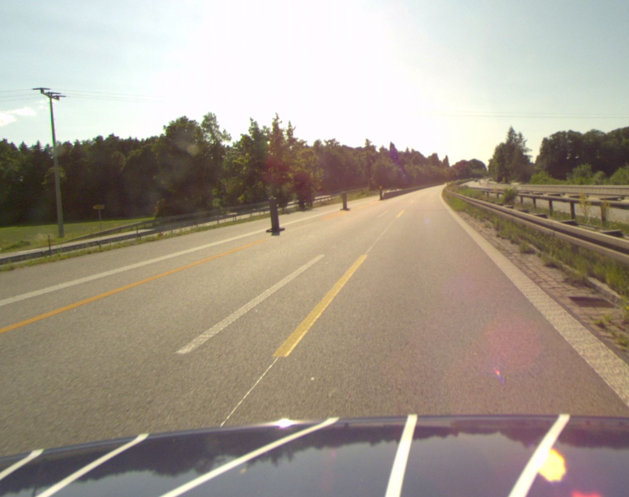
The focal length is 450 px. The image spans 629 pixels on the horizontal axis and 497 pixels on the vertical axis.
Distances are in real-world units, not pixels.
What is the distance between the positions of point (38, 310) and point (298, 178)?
39230mm

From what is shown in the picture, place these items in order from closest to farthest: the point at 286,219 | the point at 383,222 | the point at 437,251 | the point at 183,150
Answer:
the point at 437,251, the point at 383,222, the point at 286,219, the point at 183,150

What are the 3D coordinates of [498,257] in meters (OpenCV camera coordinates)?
(4.16, 0.23, 9.59)

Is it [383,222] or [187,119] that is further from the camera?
[187,119]

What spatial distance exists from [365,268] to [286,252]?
338 centimetres

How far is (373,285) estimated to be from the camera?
7671 mm

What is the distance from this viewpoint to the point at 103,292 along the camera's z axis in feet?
28.6

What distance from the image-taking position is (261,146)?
118 feet

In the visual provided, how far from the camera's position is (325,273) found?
892cm

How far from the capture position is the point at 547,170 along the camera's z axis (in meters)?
63.4

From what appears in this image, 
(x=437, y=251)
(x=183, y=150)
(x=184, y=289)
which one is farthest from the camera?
(x=183, y=150)

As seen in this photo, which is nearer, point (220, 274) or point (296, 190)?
point (220, 274)

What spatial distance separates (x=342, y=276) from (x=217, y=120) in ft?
224

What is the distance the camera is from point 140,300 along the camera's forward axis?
7.78 meters

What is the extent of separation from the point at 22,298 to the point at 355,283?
5.37m

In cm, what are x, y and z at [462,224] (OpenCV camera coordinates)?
(599, -92, 1726)

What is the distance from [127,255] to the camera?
13.5 meters

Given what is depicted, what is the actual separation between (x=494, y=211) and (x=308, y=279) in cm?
935

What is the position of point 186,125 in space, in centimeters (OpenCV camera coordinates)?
(-1612, -1630, 6266)

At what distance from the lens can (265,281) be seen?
335 inches

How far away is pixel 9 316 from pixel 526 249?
8.95 metres

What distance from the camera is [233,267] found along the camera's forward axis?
10334mm

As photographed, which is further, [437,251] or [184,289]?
[437,251]
